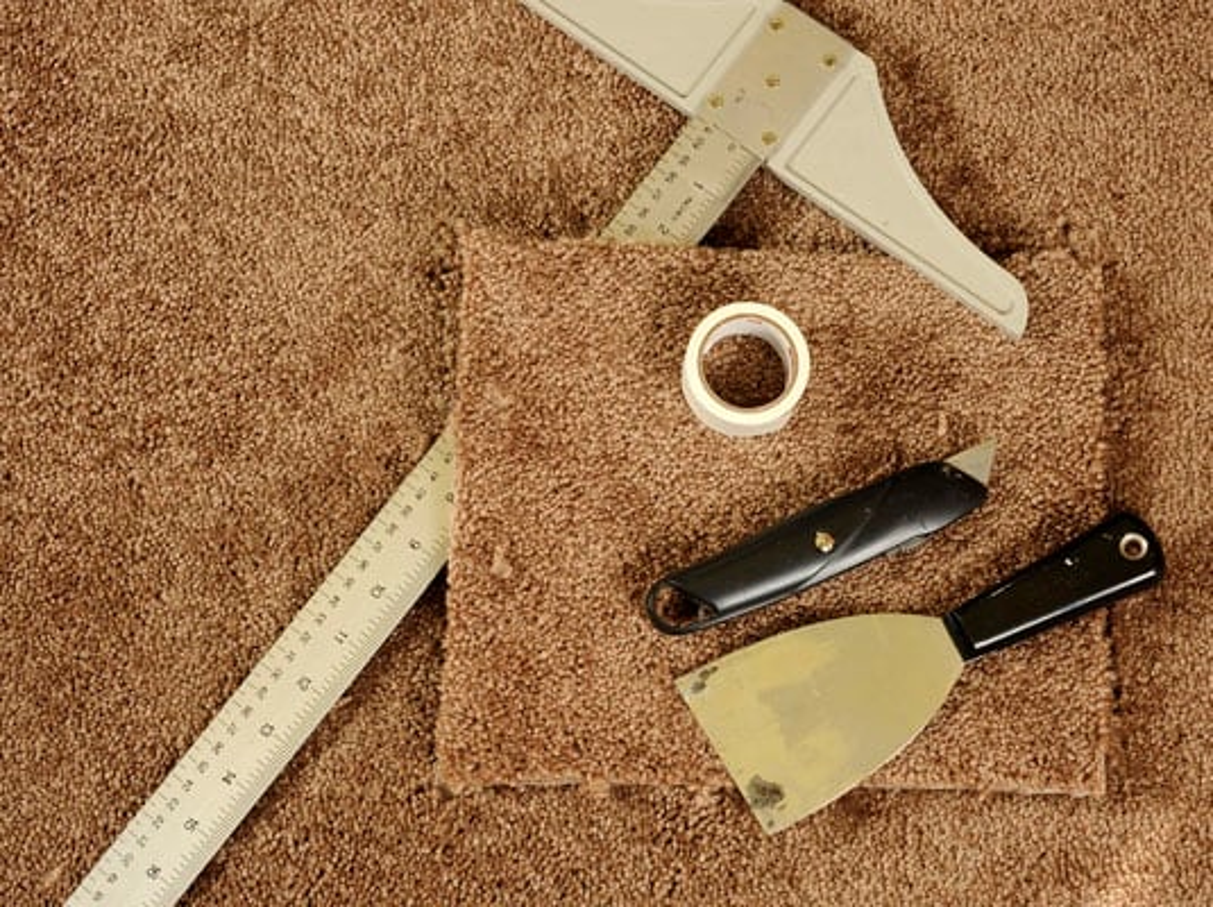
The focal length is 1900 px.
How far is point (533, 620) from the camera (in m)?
0.803
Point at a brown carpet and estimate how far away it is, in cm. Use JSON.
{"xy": [697, 493], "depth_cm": 81.2}
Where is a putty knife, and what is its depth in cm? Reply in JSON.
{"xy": [887, 674], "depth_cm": 79.2}
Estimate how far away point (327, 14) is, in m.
0.875
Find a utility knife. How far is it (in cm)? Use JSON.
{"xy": [821, 543], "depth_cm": 78.6}
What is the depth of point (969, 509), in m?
0.797
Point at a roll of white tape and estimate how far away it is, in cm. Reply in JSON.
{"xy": [747, 327], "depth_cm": 80.6}
